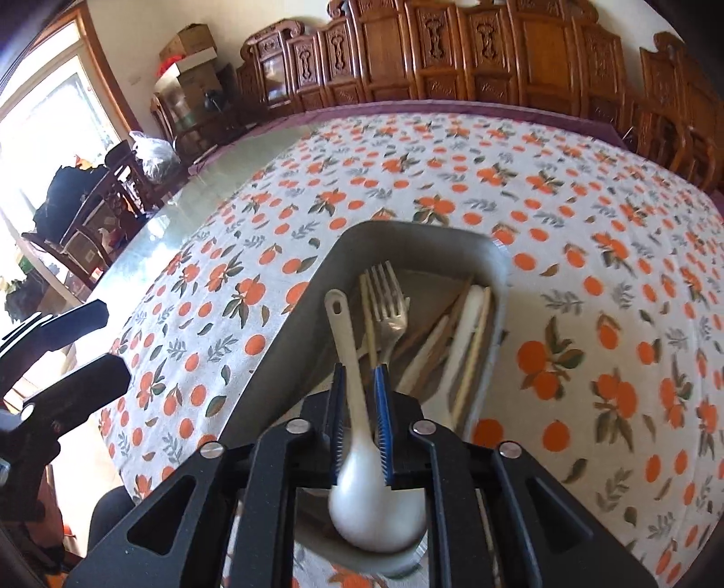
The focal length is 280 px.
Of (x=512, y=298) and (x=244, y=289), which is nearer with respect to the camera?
(x=512, y=298)

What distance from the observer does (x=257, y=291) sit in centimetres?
27.7

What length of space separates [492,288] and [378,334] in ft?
0.31

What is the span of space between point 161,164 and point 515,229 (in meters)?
1.90

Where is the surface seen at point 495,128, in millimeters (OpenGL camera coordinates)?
(250, 328, -396)

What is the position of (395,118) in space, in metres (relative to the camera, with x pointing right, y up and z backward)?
(0.076, 0.409, -0.509)

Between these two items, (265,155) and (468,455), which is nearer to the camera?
(468,455)

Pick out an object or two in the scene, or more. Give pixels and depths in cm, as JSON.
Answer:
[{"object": "grey metal tray", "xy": [293, 339], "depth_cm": 17.7}, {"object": "white ladle-shaped spoon", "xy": [348, 335], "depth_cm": 18.9}, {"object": "fork", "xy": [389, 308], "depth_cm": 20.0}]

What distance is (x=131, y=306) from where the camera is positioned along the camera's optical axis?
1.145ft

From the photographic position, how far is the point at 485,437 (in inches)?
5.83

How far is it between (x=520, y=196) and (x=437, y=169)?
12.0cm

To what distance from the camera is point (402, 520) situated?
0.335 feet

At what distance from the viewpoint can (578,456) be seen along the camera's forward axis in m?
0.12

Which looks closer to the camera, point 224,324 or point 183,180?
point 224,324

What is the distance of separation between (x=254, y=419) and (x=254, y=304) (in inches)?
5.51

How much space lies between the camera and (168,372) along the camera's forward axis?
0.798 feet

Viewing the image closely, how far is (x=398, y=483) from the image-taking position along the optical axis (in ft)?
0.21

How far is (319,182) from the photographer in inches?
15.24
